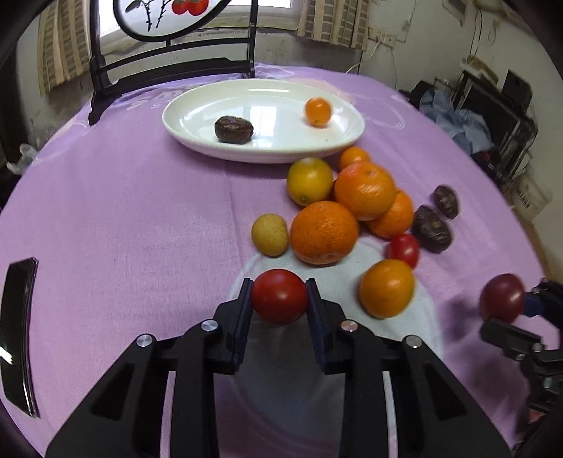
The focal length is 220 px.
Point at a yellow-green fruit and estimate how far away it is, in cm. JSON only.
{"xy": [270, 239], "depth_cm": 13.8}
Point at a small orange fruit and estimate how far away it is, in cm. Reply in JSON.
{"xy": [325, 231], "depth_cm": 12.2}
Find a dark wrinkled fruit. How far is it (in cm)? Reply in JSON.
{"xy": [231, 129], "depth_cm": 19.9}
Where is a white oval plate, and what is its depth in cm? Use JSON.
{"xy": [272, 104], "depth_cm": 29.7}
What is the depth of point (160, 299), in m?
0.12
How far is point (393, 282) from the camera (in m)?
0.11
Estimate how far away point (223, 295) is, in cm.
13.0
